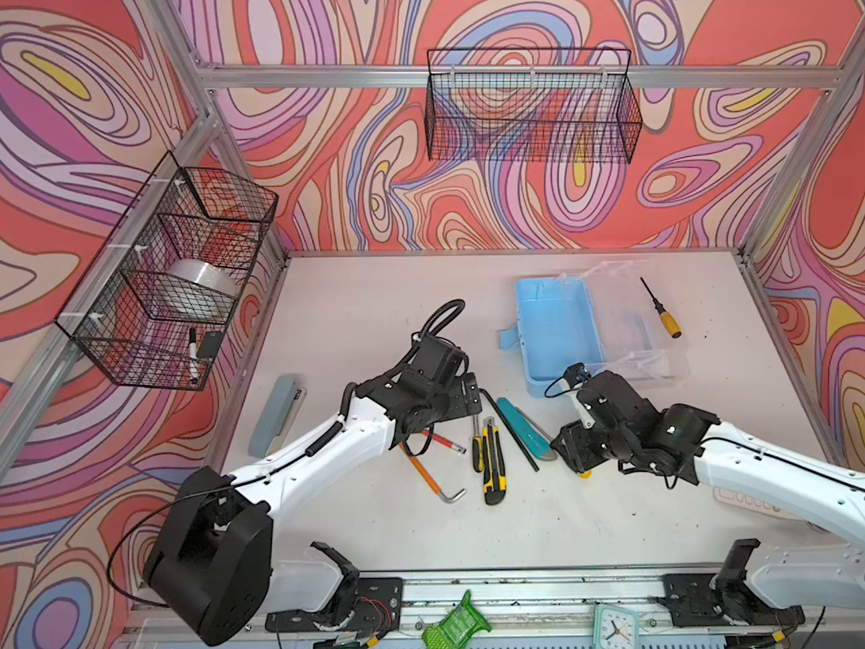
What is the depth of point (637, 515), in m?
0.840
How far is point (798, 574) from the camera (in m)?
0.568
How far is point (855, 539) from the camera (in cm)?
45.2
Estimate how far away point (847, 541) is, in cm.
46.5
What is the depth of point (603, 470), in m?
0.890
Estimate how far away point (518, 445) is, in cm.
91.3
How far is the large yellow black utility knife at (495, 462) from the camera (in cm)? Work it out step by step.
Endpoints: (495, 420), (495, 505)
Real size: about 15.2 cm
Size in pixels = 505 - 420 = 85 px
Focal length: about 490 px
Depth = focal length * real size / size in pixels = 490 * 15.2 / 85 = 87.6 cm
